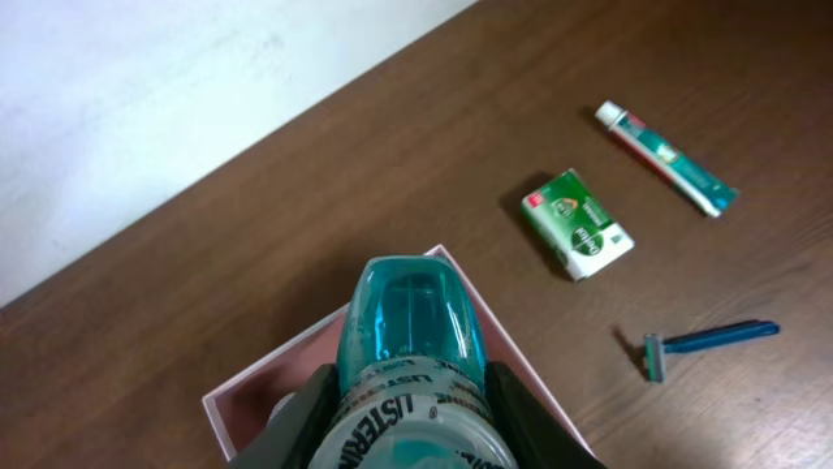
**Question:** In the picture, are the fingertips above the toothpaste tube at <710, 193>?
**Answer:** no

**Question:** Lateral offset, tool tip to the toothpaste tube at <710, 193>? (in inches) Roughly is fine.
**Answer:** right: 11 in

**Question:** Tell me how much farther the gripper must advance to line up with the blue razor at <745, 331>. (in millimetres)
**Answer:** around 207 mm

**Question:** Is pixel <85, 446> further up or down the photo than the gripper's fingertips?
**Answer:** down

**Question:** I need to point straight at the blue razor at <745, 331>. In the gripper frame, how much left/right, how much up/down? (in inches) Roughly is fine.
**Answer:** right: 11 in, down: 6 in

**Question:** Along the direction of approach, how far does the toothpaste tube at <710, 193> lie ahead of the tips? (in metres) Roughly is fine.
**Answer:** around 0.29 m

